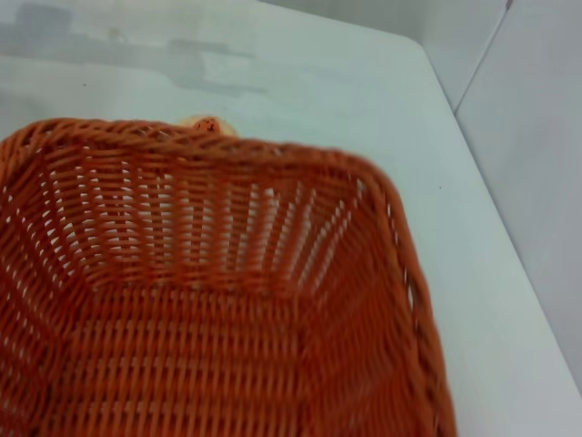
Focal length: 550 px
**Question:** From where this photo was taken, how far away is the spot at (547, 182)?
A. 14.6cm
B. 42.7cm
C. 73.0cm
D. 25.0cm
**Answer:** B

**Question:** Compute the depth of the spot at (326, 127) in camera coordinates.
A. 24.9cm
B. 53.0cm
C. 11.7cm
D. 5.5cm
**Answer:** B

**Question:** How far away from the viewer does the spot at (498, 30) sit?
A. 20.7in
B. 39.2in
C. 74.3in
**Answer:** A

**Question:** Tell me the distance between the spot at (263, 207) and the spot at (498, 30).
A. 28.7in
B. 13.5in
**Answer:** B

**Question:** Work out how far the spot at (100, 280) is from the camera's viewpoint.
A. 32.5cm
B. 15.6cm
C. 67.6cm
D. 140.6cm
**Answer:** A

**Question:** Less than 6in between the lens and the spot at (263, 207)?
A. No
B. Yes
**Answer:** A

